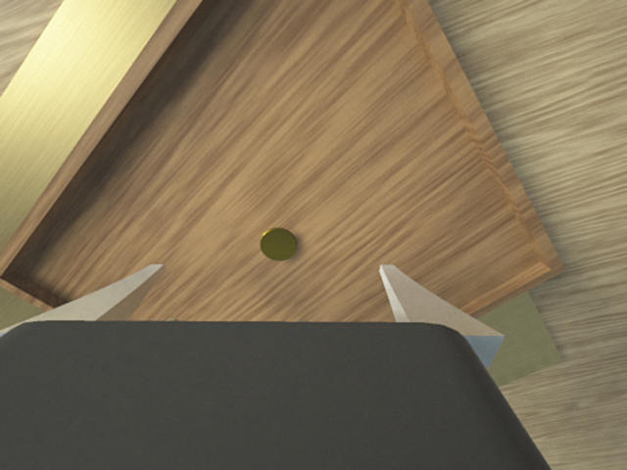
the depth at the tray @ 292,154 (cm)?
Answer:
11.9
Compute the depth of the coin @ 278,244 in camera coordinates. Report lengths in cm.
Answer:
13.8
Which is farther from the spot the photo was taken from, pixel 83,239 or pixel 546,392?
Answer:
pixel 546,392
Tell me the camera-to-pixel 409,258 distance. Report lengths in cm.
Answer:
14.6
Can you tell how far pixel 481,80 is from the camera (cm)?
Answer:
11.2
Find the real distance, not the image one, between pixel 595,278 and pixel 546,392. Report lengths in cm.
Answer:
11.9
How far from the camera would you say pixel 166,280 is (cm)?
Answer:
15.0
